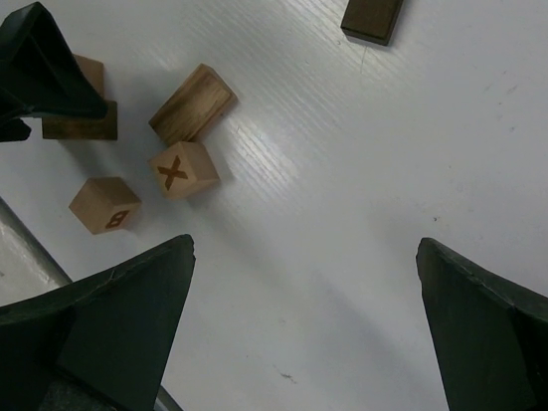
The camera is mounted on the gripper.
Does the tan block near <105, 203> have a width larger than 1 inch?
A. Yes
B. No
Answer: A
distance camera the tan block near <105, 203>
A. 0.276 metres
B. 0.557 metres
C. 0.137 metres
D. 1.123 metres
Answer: A
